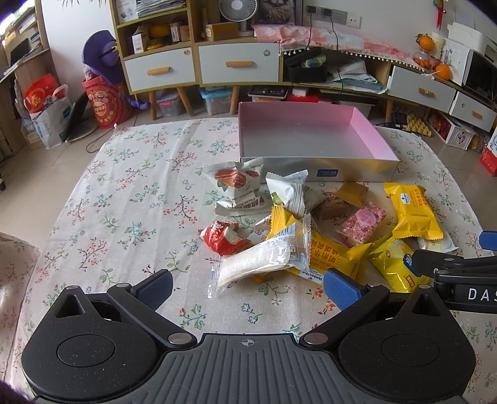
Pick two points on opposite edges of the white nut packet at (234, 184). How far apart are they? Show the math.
Actual size ≈ 5.3 cm
Opposite edges: (232, 161), (237, 203)
Size in pixels = sqrt((237 - 232)^2 + (203 - 161)^2) = 42 px
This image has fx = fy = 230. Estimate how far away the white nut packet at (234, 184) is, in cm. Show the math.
Depth = focal length * actual size / size in pixels = 230 * 5.3 / 42 = 29.0 cm
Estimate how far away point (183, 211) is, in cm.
31.2
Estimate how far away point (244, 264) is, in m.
0.207
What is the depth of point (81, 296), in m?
0.073
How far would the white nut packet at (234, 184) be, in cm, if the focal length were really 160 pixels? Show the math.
Depth = focal length * actual size / size in pixels = 160 * 5.3 / 42 = 20.2 cm
